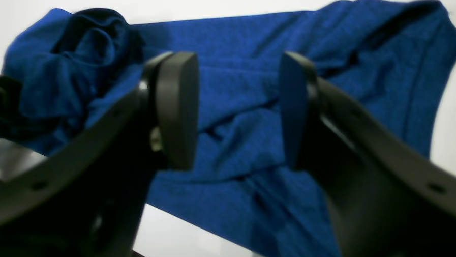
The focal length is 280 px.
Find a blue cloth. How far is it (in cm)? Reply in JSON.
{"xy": [384, 46], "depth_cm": 18.2}
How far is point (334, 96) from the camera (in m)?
0.087
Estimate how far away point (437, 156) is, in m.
0.169
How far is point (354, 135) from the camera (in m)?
0.071
